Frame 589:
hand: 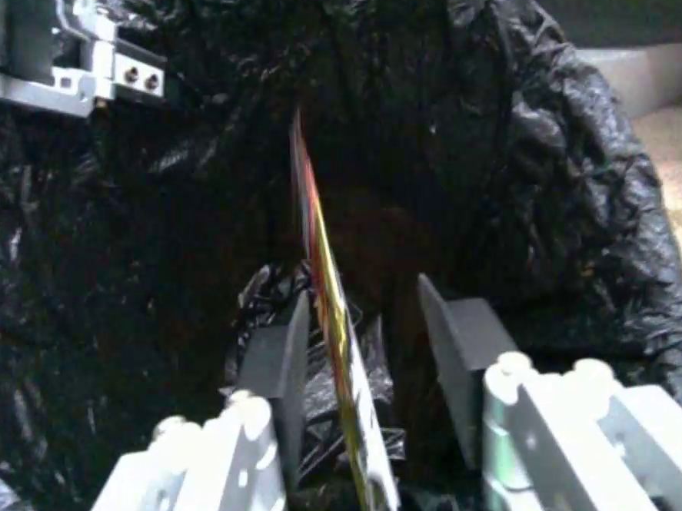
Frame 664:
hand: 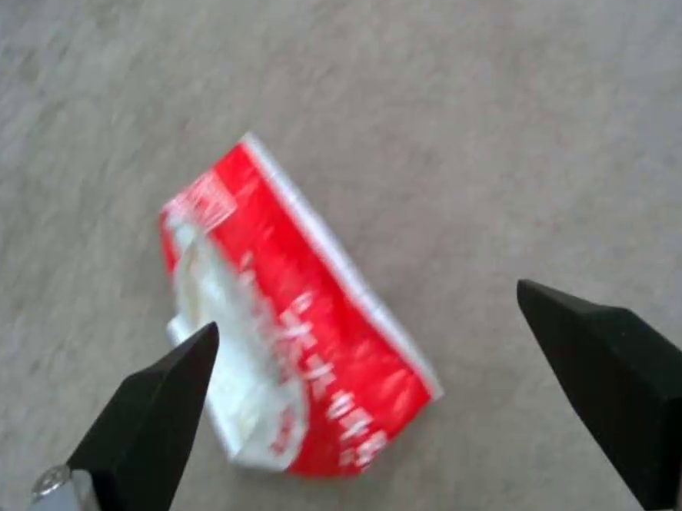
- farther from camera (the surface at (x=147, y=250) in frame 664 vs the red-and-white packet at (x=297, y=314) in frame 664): The surface at (x=147, y=250) in frame 664
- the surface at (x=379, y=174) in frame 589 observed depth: 10.5 inches
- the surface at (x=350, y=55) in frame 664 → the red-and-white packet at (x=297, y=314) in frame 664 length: 6.2 inches
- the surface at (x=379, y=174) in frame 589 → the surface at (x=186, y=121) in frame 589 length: 5.2 inches
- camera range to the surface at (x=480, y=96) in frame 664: 10.7 inches
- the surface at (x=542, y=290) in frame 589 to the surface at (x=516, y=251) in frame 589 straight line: 0.9 inches
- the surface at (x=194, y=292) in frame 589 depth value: 10.5 inches
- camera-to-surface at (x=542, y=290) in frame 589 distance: 7.7 inches
